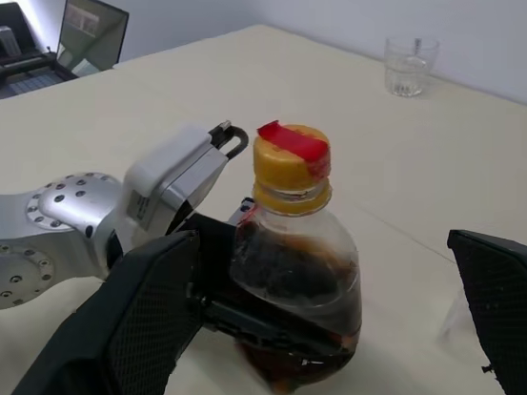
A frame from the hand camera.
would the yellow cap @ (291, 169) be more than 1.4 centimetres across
Yes
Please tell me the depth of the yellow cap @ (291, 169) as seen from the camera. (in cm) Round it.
13
